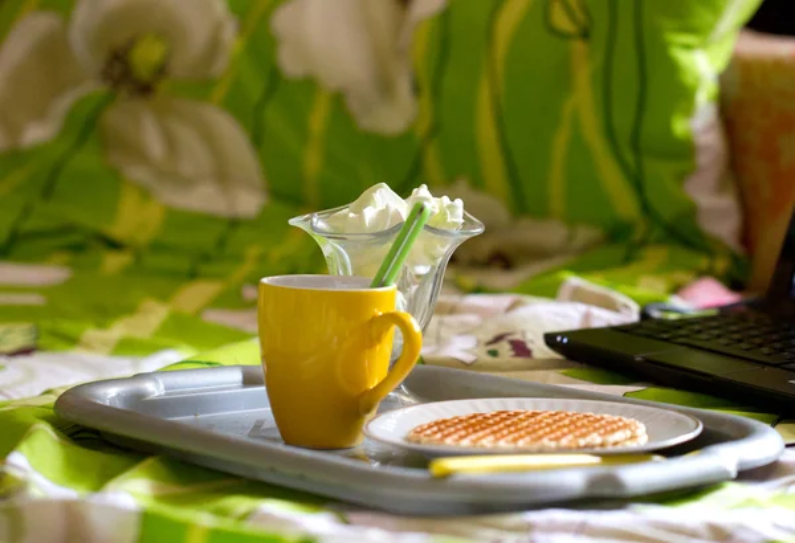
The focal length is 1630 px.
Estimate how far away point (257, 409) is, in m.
1.091
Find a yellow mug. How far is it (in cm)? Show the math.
Location: (330, 355)
Opposite edges: (322, 448), (337, 276)
Apparent size = sqrt((337 - 322)^2 + (448 - 276)^2) = 173 px
Real size: about 10.5 cm
Depth = focal length * real size / apparent size = 1630 * 10.5 / 173 = 98.9 cm
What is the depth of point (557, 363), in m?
1.330
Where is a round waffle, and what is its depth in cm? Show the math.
Location: (531, 429)
Opposite edges: (410, 432), (645, 432)
Apparent size = 645 - 410 = 235 px
Real size: about 13.7 cm
Depth = focal length * real size / apparent size = 1630 * 13.7 / 235 = 95.0 cm
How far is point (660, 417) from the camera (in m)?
0.996
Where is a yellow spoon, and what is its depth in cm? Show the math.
Location: (529, 462)
Opposite edges: (428, 468), (664, 457)
Apparent size = sqrt((664 - 428)^2 + (468 - 457)^2) = 236 px
Real size: about 12.9 cm
Depth = focal length * real size / apparent size = 1630 * 12.9 / 236 = 89.1 cm
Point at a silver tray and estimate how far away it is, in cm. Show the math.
Location: (384, 472)
Opposite edges: (56, 408), (771, 461)
Apparent size = sqrt((771 - 56)^2 + (461 - 408)^2) = 717 px
Real size: about 41.8 cm
Depth = focal length * real size / apparent size = 1630 * 41.8 / 717 = 95.0 cm
